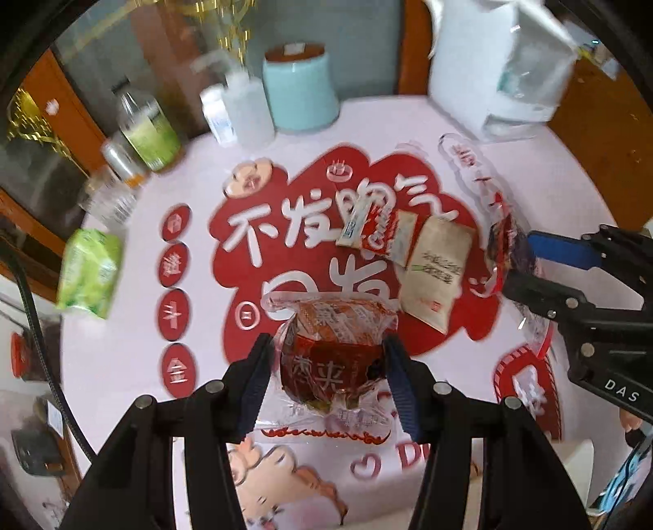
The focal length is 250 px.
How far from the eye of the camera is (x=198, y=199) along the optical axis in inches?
12.48

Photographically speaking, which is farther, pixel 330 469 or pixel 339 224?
pixel 339 224

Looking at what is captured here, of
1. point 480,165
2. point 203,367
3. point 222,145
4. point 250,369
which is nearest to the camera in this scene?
point 250,369

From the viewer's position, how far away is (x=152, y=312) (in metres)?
0.26

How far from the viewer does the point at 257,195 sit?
0.31m

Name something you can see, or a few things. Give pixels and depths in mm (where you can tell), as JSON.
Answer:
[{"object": "pale blue canister", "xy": [300, 92], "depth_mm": 282}, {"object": "clear-wrapped red snack pack", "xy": [333, 351]}, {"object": "green-labelled bottle", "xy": [147, 131], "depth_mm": 261}, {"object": "green tissue pack", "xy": [90, 271]}, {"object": "white squeeze bottle", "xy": [245, 106], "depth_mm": 283}, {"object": "beige sachet", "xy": [437, 269], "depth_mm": 236}]

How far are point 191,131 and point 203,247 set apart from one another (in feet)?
0.99

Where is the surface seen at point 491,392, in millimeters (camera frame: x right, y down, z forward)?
(173, 121, 198)

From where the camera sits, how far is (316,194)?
0.30m

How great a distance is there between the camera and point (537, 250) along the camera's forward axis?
0.12 metres

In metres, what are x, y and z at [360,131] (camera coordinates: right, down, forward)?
(0.056, -0.227, 0.344)

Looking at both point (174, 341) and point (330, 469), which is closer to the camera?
point (330, 469)

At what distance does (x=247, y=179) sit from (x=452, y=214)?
0.907ft

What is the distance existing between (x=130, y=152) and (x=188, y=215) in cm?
18.7

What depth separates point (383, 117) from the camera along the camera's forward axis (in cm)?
35.8

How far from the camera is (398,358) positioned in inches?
3.59

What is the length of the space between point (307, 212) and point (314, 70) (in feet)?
0.67

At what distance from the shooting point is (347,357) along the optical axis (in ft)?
0.30
